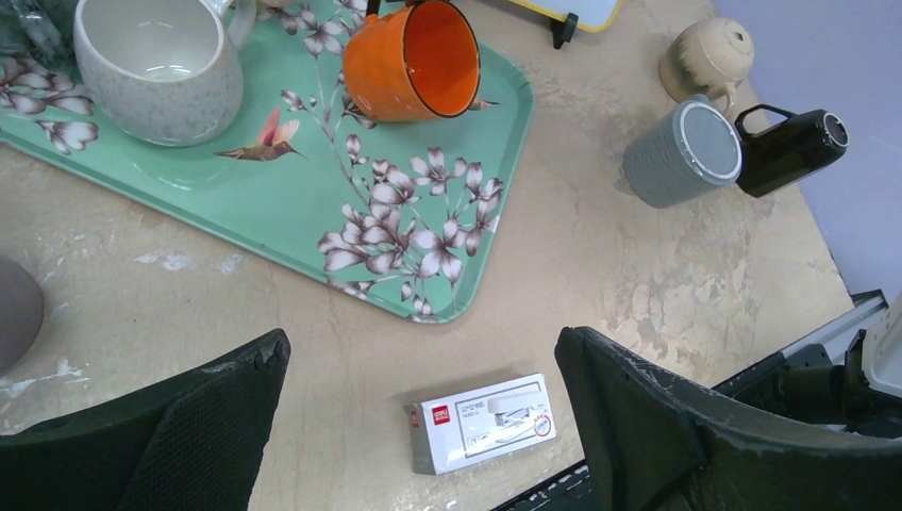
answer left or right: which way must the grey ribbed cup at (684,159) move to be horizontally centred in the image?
left

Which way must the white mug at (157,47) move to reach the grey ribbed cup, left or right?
right

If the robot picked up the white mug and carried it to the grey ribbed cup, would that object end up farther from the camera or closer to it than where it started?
farther

